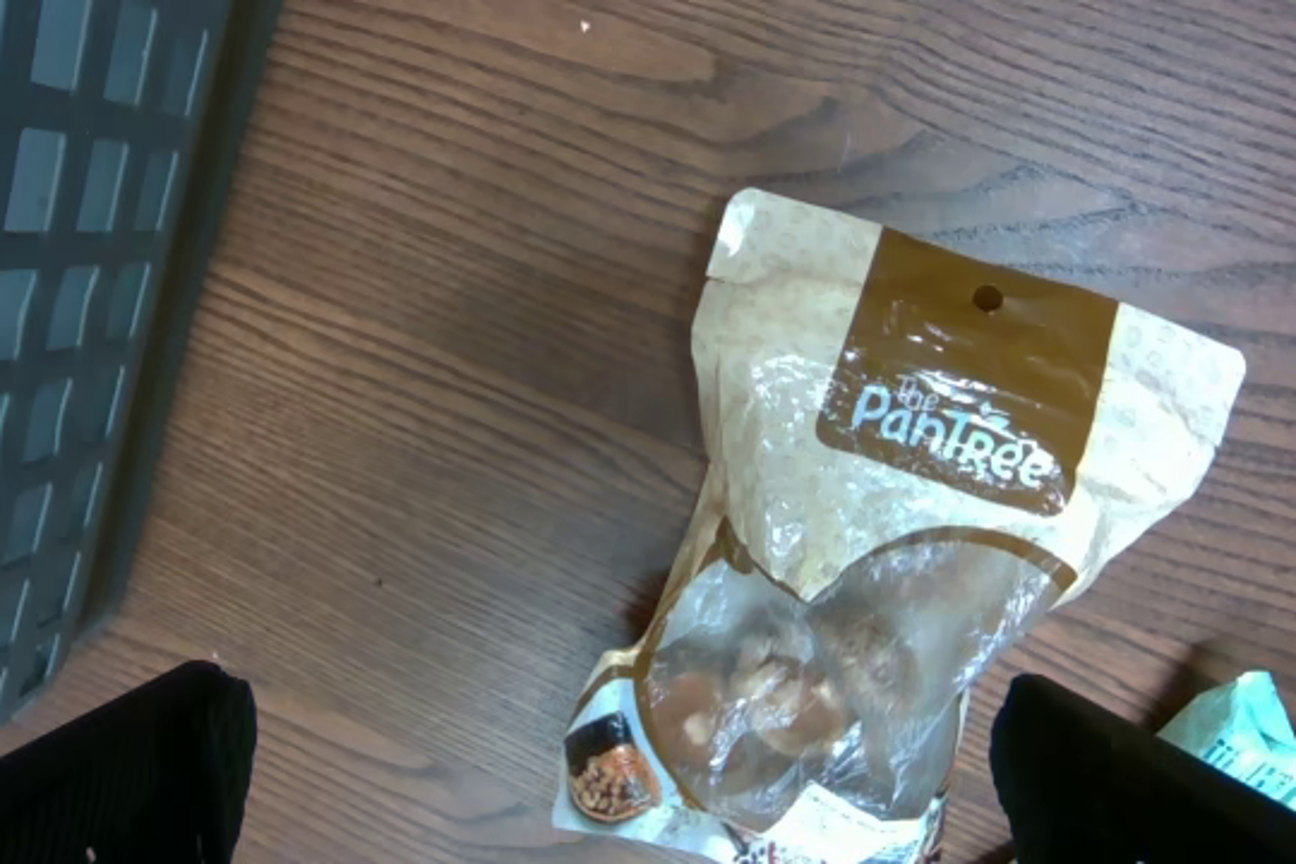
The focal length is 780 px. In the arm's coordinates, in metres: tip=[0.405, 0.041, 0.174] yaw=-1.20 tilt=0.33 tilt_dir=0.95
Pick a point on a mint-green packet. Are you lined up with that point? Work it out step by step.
Mint-green packet: pixel (1232, 730)
Spot straight below the gripper: (705, 456)
Error right in the picture ≈ 0.157 m
Error up in the picture ≈ -0.072 m
Picture right, in the arm's axes = (cos(yaw), sin(yaw)) = (cos(-1.20), sin(-1.20)) = (0.362, -0.932)
Picture up, in the arm's axes = (-sin(yaw), cos(yaw)) = (0.932, 0.362)
Move = error right · picture right + error up · picture up = 0.157 · (0.362, -0.932) + (-0.072) · (0.932, 0.362) = (-0.010, -0.172) m
Goal = tip + move = (0.405, 0.041) + (-0.010, -0.172) = (0.395, -0.131) m
Length of the move = √((-0.010)² + (-0.172)²) = 0.172 m
Lined up (within 0.02 m)? 0.172 ≥ 0.02, so no
